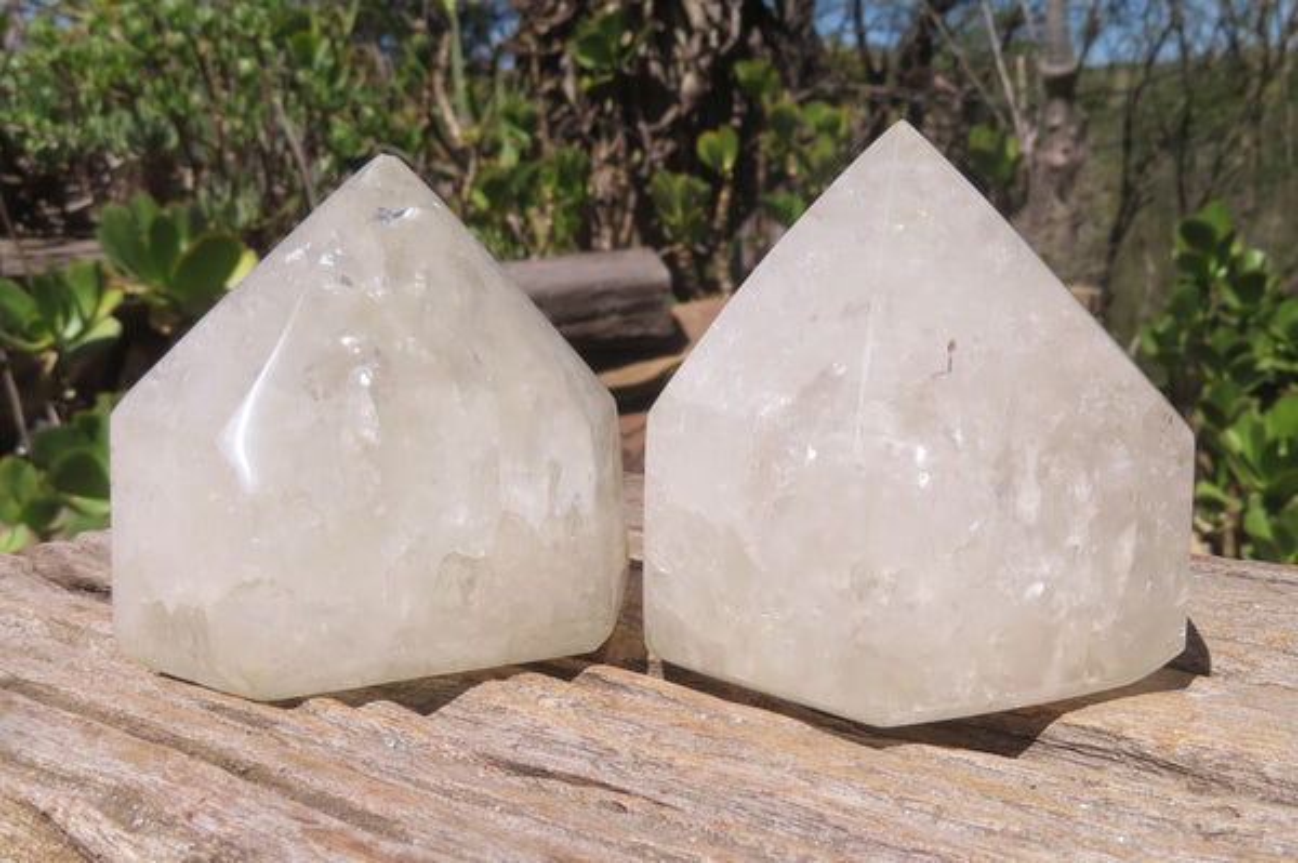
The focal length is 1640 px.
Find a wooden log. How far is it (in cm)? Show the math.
Location: (602, 299)
Edges: (505, 271), (673, 319)
Size in the image = sqrt((673 - 505)**2 + (319 - 271)**2) = 175 px
True size ~ 7.0 cm
Depth = focal length * true size / size in the image = 1640 * 7.0 / 175 = 65.6 cm
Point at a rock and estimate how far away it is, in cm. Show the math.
Location: (914, 470)
Edges: (758, 271), (1087, 691)
Size in the image = sqrt((1087 - 758)**2 + (691 - 271)**2) = 534 px
True size ~ 11.2 cm
Depth = focal length * true size / size in the image = 1640 * 11.2 / 534 = 34.4 cm
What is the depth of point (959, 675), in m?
0.339
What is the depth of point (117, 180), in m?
0.766
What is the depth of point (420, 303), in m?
0.356
